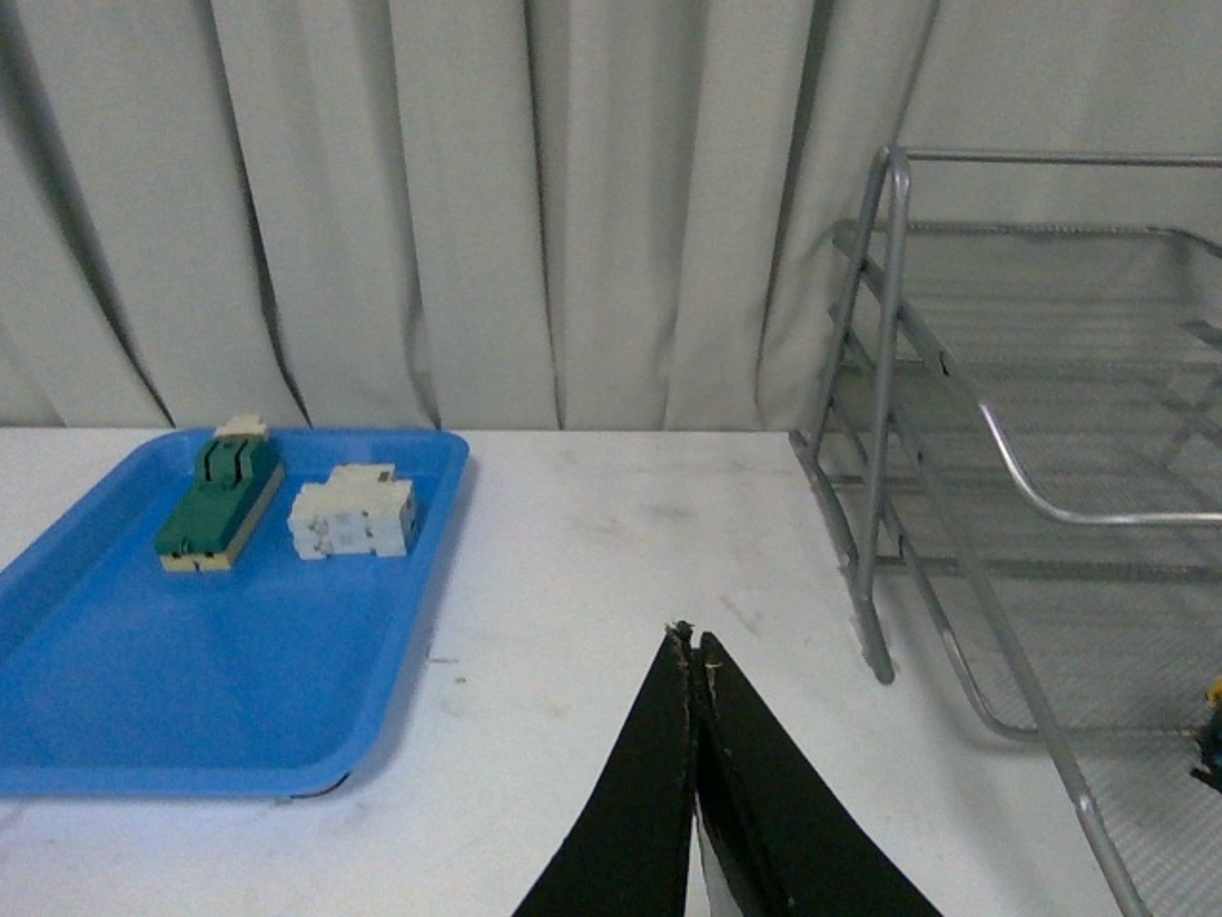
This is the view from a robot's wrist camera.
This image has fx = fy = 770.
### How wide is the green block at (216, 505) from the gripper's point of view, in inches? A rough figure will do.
About 2 in.

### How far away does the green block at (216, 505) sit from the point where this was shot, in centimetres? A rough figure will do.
About 54 cm.

